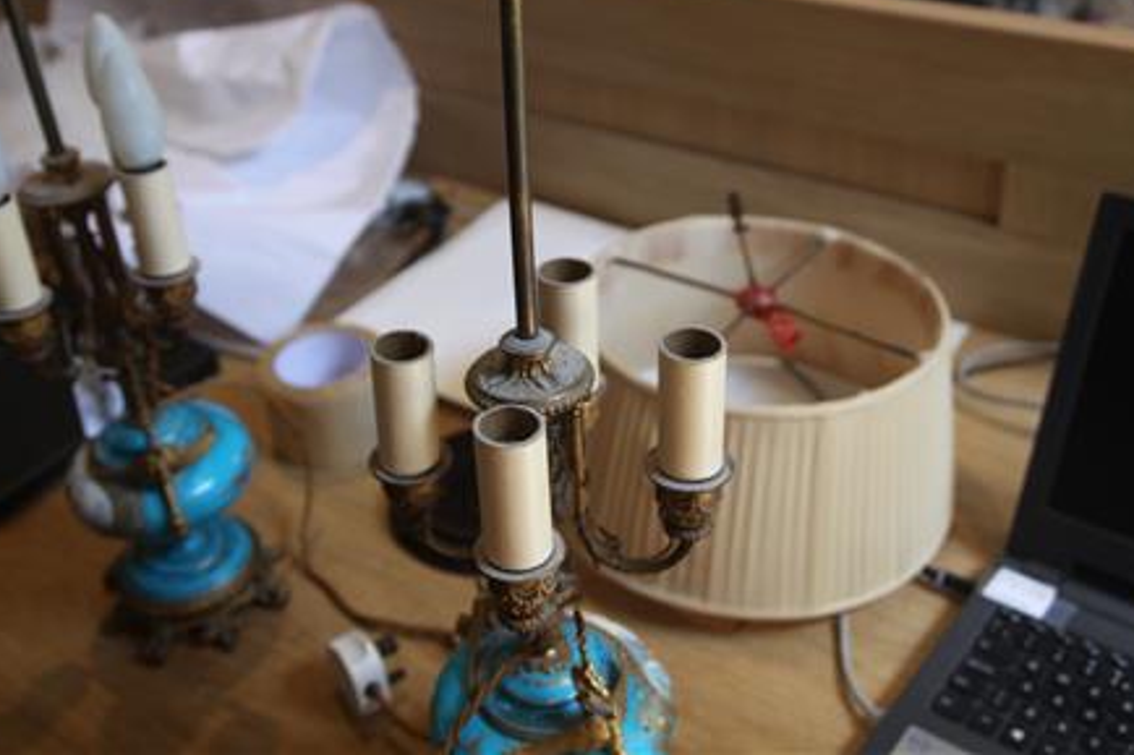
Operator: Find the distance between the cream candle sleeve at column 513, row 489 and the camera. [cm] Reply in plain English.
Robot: The cream candle sleeve at column 513, row 489 appears at a camera distance of 84.6 centimetres.
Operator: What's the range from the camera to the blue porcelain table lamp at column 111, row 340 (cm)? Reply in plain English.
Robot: The estimated depth of the blue porcelain table lamp at column 111, row 340 from the camera is 111.2 centimetres.
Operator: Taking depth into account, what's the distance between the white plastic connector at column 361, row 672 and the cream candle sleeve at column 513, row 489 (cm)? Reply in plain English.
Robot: Going straight from the white plastic connector at column 361, row 672 to the cream candle sleeve at column 513, row 489 covers 29.8 centimetres.
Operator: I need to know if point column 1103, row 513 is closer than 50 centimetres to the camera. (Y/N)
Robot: N
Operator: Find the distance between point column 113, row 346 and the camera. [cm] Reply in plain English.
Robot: From the lens, point column 113, row 346 is about 111.3 centimetres away.
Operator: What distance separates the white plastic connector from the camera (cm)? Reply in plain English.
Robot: The distance between the lens and the white plastic connector is 109.6 centimetres.
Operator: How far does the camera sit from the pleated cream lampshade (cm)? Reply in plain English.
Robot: The camera sees the pleated cream lampshade at a depth of 104.5 centimetres.
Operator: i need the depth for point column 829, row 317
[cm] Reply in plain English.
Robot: The range from the camera to point column 829, row 317 is 123.7 centimetres.
